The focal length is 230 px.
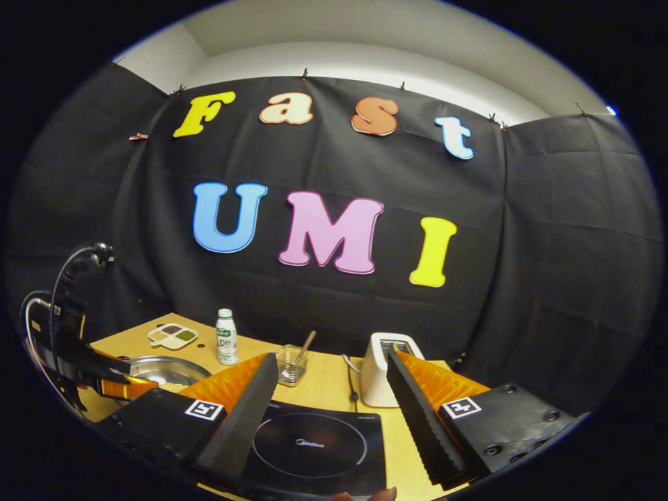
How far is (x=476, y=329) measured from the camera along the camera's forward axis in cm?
89.1

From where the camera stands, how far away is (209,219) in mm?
859

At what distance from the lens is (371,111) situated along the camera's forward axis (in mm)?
904

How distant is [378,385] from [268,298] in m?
0.61

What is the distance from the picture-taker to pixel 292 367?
529 mm

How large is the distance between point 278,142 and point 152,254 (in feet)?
2.75

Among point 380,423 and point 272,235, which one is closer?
point 380,423

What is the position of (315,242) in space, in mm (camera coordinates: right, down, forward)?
(-73, -36, 890)

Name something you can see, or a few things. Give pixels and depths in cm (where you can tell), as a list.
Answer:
- pot [161,371]: 36.0 cm
- induction cooktop [314,444]

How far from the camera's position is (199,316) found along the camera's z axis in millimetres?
877

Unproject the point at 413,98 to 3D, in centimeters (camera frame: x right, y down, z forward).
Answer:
(44.6, -96.7, 91.6)

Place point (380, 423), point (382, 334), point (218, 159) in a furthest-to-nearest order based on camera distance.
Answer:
point (218, 159), point (382, 334), point (380, 423)

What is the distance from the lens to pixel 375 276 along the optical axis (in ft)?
2.91

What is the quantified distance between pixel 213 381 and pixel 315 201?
0.86 m

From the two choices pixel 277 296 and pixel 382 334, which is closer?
pixel 382 334

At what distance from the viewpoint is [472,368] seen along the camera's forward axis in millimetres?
811

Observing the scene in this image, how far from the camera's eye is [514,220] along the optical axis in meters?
0.83

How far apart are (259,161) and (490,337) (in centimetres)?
141.3
